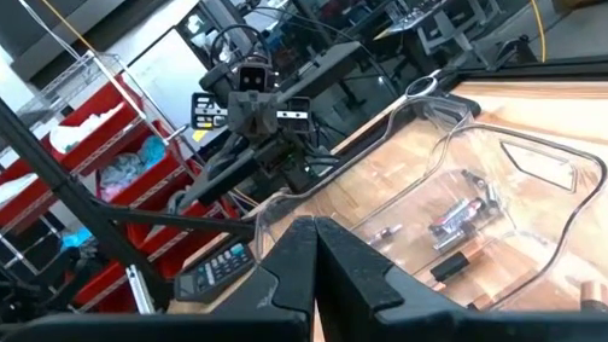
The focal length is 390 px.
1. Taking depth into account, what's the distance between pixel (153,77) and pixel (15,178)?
roughly 1.19 m
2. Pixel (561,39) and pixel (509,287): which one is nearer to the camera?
pixel (509,287)
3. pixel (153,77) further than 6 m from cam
nope
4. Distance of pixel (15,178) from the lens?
roughly 2.45 m
